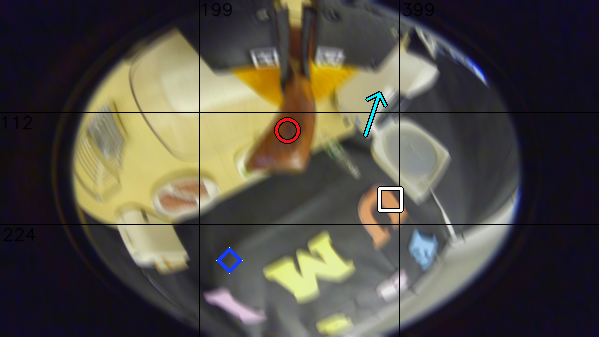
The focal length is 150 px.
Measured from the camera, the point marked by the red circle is 7.8 centimetres away.
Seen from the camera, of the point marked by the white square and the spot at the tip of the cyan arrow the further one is the point marked by the white square.
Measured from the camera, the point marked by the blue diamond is 43.8 centimetres away.
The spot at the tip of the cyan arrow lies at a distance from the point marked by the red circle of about 23.2 centimetres.
